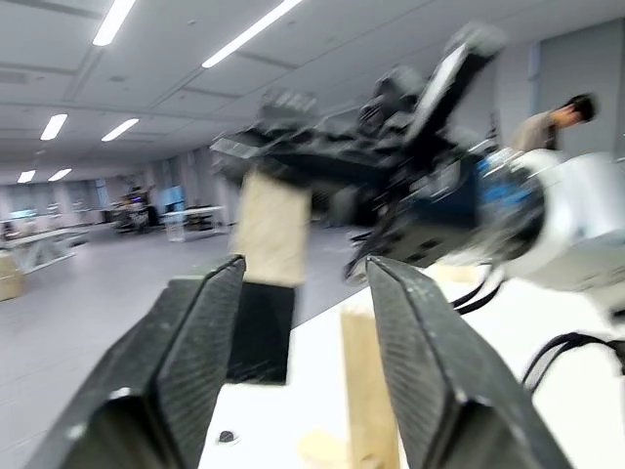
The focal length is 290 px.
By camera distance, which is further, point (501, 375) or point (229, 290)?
point (229, 290)

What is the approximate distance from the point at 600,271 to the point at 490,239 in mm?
79

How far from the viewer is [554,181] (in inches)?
7.21

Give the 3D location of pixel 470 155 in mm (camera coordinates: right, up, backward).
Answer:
(86, 52, -163)

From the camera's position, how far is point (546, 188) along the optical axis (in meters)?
0.182

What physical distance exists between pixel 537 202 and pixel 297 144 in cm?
14.9

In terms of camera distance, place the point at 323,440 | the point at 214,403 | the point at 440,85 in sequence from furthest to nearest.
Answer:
1. the point at 323,440
2. the point at 440,85
3. the point at 214,403

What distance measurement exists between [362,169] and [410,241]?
4.7 cm

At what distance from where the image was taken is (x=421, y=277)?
0.077 meters

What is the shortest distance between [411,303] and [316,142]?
118 mm

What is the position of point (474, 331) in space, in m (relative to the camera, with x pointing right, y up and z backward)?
(0.033, -0.017, -0.062)

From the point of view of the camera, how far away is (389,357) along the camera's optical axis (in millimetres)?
76

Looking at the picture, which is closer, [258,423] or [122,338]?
[122,338]

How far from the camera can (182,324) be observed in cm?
6.1

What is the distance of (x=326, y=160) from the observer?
15.5cm

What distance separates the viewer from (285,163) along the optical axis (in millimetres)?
155

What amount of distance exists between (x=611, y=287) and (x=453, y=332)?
0.226m

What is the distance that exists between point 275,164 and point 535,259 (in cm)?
17.6

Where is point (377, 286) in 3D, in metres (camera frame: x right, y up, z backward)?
(0.019, -0.011, -0.087)

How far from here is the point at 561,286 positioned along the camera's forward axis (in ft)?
0.687

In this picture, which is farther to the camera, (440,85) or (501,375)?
(440,85)

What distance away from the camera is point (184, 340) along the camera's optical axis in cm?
6.0

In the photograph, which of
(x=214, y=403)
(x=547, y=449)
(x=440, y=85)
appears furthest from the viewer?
(x=440, y=85)
